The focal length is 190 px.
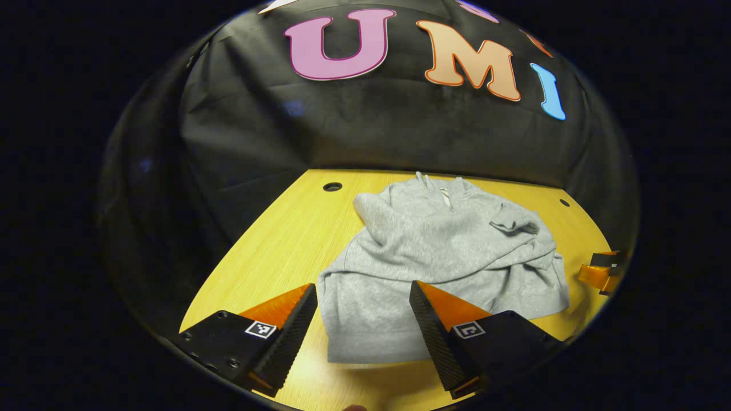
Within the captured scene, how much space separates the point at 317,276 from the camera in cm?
25.2

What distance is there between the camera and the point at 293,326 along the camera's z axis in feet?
0.254

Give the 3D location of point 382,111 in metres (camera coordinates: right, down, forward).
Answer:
(0.049, -0.313, 0.451)

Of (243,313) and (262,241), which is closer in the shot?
(243,313)

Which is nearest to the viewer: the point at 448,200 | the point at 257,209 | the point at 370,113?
the point at 448,200

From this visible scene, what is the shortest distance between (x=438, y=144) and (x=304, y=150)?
434mm

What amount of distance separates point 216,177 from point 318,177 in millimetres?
395

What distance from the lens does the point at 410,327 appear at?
6.68 inches

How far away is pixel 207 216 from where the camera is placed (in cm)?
51.1

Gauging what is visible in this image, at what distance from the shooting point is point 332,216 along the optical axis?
38.9 centimetres

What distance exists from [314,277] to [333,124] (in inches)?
18.40

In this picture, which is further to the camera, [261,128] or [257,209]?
[257,209]

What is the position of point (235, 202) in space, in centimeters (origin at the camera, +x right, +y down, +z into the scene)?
(-49.5, -2.2, 56.9)

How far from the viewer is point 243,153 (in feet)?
1.616

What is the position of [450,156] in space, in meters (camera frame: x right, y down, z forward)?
(0.271, -0.186, 0.512)

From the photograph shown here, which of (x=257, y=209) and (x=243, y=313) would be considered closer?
(x=243, y=313)

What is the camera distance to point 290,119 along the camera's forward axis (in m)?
0.474

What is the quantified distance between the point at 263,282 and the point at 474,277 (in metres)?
0.325

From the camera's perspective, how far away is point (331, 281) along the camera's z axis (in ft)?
0.760

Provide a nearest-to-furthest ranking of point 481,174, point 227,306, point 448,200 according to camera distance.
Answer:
point 227,306, point 448,200, point 481,174

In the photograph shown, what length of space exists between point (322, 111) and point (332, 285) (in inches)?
19.95

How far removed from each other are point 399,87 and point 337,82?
17.4 centimetres

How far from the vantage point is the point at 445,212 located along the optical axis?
0.359m
